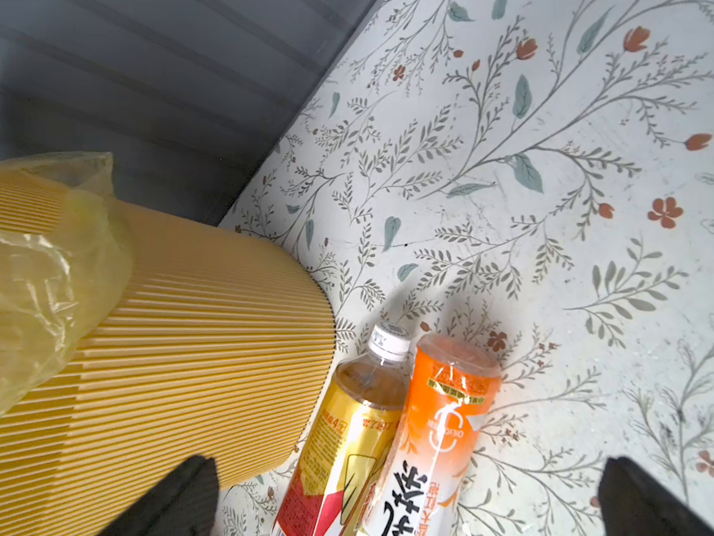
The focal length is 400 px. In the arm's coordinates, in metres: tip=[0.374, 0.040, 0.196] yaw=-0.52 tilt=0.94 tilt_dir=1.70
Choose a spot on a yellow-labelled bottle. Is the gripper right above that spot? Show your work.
Yellow-labelled bottle: at (349, 441)
Going straight down, the gripper lands at: (602, 403)
Offset right in the image ≈ -0.153 m
Offset up in the image ≈ -0.029 m
Image right, in the arm's axes = (cos(yaw), sin(yaw)) = (cos(-0.52), sin(-0.52)) = (0.868, -0.497)
Image up, in the arm's axes = (-sin(yaw), cos(yaw)) = (0.497, 0.868)
Move = offset right * image right + offset up * image up = -0.153 * (0.868, -0.497) + (-0.029) * (0.497, 0.868) = (-0.147, 0.051) m
Goal = tip + move = (0.374, 0.040) + (-0.147, 0.051) = (0.227, 0.091) m
Length of the move = sqrt((-0.147)^2 + 0.051^2) = 0.156 m
Lined up (within 0.02 m)? 0.156 >= 0.02, so no
